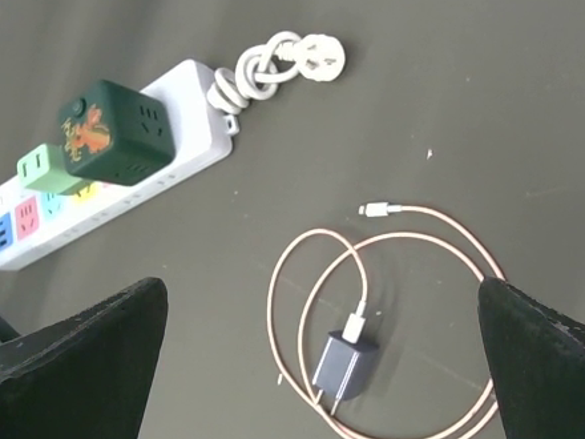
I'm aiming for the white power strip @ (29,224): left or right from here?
Left.
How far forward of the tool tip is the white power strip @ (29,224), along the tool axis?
Roughly 22.5 cm.
